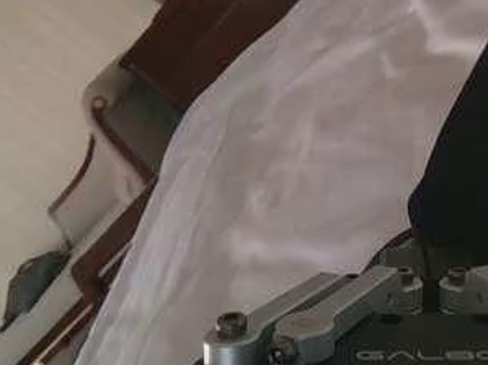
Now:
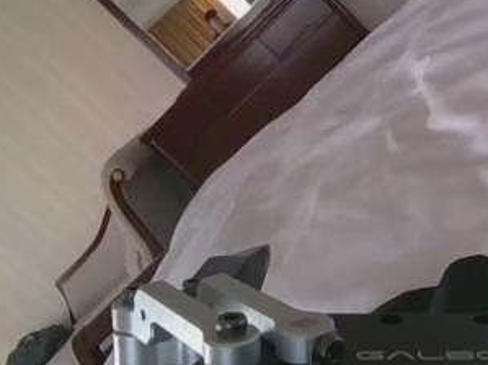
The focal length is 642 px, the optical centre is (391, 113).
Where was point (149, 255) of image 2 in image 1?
[139, 180]
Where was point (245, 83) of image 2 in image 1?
[222, 1]
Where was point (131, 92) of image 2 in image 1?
[103, 15]
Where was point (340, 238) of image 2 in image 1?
[342, 174]
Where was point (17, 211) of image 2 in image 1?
out of view
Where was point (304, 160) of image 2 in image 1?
[294, 86]
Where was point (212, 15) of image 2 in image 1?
out of view
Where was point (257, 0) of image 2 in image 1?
out of view
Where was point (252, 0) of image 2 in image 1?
out of view
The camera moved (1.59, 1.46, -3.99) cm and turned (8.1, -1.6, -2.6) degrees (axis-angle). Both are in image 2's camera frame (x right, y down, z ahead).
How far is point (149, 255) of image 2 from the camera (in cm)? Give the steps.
Match in image 1: (139, 180)
Lens distortion: small
Corrected for the turn = (139, 180) rotated by (-8.1, 1.6, 2.6) degrees = (149, 261)
Parallax in y = 261 − 255 = 6 px, too small to triangulate
Estimated depth ≈ 288.9 cm
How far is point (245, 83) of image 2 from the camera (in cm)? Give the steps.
Match in image 1: (222, 1)
Lens distortion: small
Corrected for the turn = (222, 1) rotated by (-8.1, 1.6, 2.6) degrees = (247, 86)
Parallax in y = 86 − 83 = 3 px, too small to triangulate
Estimated depth ≈ 307.6 cm
